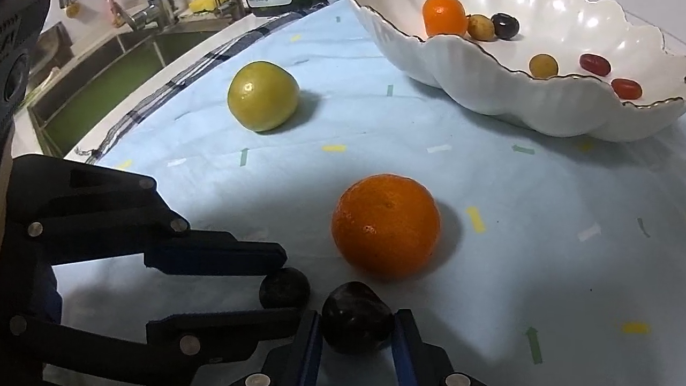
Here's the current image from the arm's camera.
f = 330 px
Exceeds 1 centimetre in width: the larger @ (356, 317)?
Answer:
Yep.
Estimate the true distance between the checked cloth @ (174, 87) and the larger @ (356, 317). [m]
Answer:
Measured point to point, the checked cloth @ (174, 87) and the larger @ (356, 317) are 0.307 metres apart.
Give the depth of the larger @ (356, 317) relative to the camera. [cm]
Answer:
In camera coordinates, the larger @ (356, 317) has a depth of 11.2 centimetres.
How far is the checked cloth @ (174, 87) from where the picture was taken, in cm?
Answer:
The checked cloth @ (174, 87) lies at roughly 28.0 centimetres from the camera.
